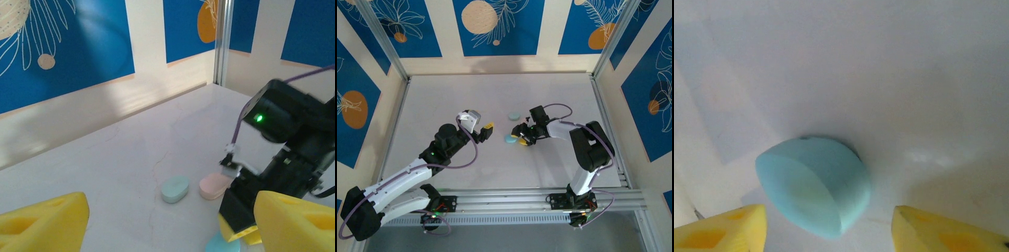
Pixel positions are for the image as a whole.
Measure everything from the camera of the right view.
The light-blue pebble-like case at pixel column 814, row 185 lies roughly 15 mm from the fingertips.
